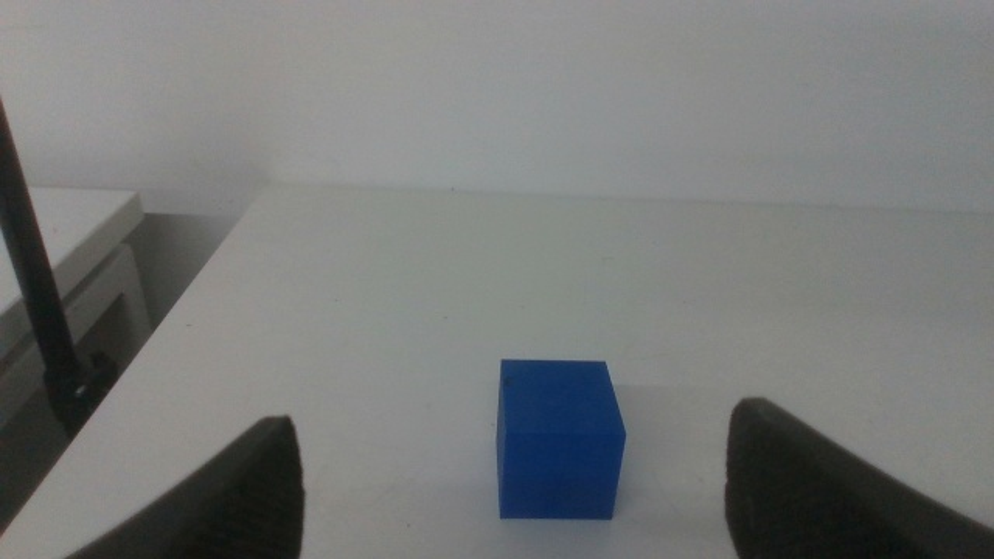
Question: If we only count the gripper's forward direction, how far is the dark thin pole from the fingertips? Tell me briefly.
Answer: The dark thin pole: 11.9 inches.

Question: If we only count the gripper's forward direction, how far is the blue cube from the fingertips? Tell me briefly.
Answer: The blue cube: 5.7 inches.

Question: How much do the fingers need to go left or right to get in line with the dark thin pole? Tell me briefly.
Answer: Close to 11.2 inches to the left.

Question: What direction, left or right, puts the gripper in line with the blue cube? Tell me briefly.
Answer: My answer: right.

